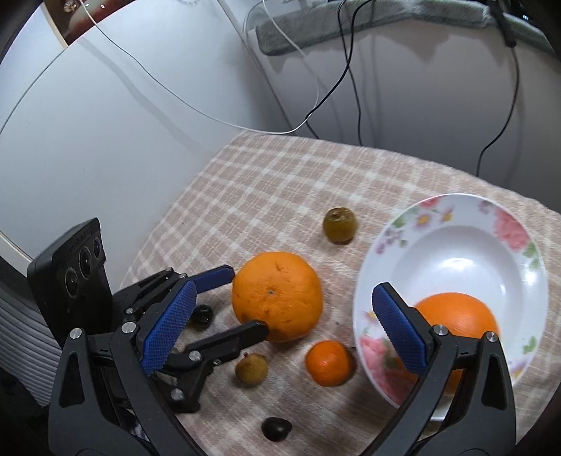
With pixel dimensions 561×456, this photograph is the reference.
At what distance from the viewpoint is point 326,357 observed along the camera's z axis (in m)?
0.12

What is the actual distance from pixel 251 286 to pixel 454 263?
16.8 cm

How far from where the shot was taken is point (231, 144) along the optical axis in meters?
0.41

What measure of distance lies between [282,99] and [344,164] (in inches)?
12.71

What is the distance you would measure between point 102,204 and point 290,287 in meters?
0.36

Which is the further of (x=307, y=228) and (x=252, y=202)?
(x=252, y=202)

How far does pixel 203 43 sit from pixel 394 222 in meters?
0.45

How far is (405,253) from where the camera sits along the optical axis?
153mm

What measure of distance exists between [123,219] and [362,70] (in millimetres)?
505

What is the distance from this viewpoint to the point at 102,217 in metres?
0.28

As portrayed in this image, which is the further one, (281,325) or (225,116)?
(225,116)

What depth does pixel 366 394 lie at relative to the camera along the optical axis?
11.6 centimetres

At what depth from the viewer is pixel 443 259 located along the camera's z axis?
0.14 meters

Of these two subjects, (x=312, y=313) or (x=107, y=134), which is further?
(x=107, y=134)

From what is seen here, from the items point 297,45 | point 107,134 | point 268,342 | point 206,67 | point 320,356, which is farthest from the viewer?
point 206,67

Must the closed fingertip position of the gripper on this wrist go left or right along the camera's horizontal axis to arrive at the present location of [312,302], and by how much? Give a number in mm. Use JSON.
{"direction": "right", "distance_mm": 20}

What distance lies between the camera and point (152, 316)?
72 millimetres

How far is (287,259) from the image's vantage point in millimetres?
160

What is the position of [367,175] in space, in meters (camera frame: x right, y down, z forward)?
(0.100, -0.053, 0.234)

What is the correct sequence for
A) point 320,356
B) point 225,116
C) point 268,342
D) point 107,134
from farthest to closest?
point 225,116 > point 107,134 > point 268,342 > point 320,356

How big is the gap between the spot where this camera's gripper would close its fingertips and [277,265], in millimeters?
26

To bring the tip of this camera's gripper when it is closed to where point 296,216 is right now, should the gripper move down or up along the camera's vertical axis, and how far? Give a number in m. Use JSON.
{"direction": "up", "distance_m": 0.041}

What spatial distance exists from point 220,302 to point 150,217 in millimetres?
256

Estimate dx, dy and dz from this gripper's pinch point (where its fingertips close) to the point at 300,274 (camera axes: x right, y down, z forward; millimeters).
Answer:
(12, 2, 22)

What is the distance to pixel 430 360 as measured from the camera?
2.01 inches

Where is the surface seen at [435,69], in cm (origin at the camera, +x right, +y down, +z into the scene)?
(22.8, -22.5, 19.8)

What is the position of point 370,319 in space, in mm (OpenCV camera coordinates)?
(62, 69, 131)
